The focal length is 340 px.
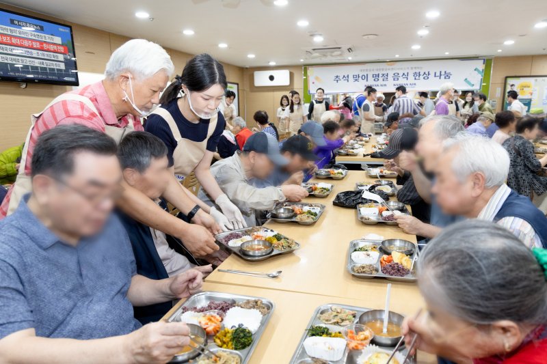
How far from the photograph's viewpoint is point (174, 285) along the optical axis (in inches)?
65.2

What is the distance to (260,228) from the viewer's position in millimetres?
2652

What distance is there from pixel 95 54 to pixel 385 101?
33.4 feet

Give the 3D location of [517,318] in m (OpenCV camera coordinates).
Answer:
(0.51, 0.29, 0.72)

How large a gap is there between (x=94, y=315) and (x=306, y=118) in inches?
403

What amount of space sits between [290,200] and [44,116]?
220cm

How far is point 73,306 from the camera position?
1187 millimetres

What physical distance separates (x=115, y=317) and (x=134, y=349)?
0.40 m

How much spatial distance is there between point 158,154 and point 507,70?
48.8 feet

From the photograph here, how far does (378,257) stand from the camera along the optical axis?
212 centimetres

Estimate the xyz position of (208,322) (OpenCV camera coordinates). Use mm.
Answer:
(-273, 592, 1451)

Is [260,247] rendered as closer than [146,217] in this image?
No

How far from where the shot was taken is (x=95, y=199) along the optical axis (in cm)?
41

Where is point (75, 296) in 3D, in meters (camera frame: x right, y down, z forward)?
(-0.68, 0.40, 1.18)

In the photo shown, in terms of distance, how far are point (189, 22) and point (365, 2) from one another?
3396mm

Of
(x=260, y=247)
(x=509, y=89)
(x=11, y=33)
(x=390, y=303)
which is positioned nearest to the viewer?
(x=390, y=303)

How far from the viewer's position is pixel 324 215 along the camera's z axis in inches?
121

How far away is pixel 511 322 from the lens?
27.9 inches

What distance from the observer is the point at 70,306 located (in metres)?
1.17

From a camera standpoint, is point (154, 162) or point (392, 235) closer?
point (154, 162)

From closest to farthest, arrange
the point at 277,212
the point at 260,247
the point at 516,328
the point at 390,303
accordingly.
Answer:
1. the point at 516,328
2. the point at 390,303
3. the point at 260,247
4. the point at 277,212

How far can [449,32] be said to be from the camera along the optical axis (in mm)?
8086

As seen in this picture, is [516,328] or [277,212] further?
[277,212]
